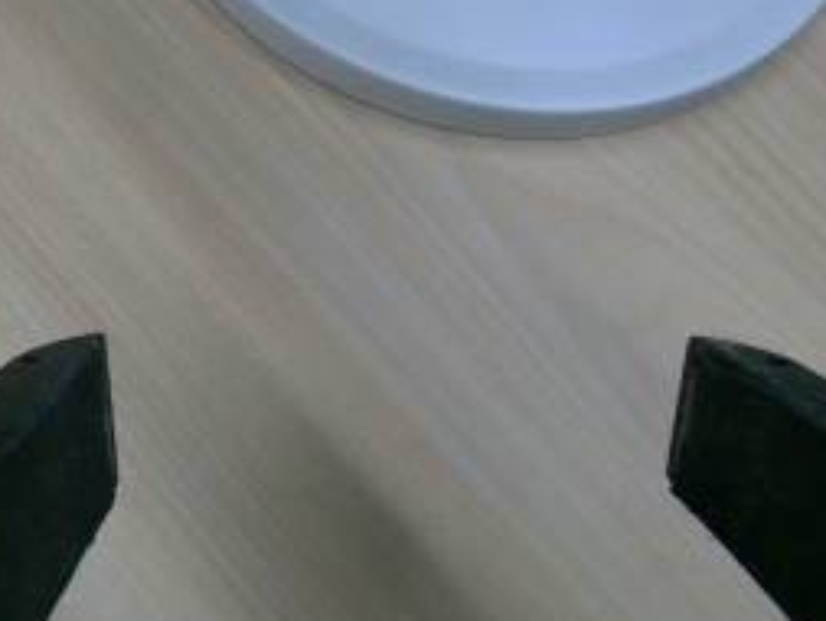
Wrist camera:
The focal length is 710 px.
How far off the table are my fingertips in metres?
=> 0.049 metres
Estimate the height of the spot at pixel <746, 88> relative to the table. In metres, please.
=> 0.000 metres
